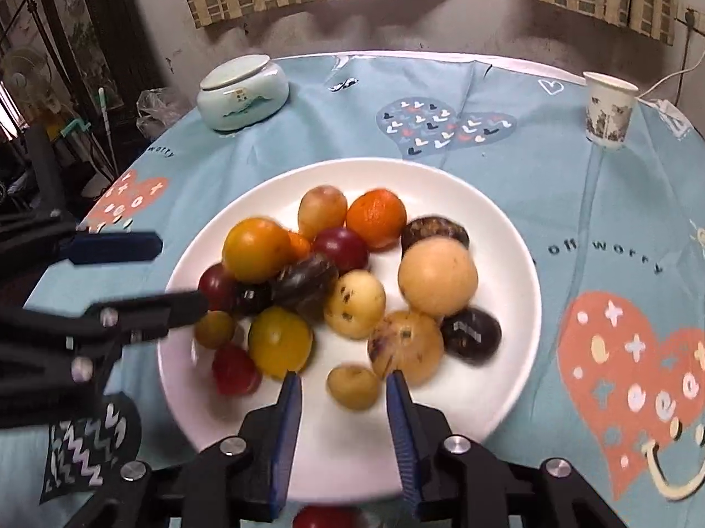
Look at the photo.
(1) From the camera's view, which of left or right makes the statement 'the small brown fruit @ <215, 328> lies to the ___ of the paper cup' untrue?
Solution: Right
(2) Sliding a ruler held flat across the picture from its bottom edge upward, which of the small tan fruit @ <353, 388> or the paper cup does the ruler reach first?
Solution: The small tan fruit
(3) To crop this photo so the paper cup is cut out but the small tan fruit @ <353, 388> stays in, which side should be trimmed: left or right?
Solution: Right
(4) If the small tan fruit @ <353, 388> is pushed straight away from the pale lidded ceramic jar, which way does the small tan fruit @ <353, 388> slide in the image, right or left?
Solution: Right
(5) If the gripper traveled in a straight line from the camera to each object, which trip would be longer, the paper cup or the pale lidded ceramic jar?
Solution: The pale lidded ceramic jar
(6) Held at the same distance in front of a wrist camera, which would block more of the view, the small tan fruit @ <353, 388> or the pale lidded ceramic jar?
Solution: The pale lidded ceramic jar
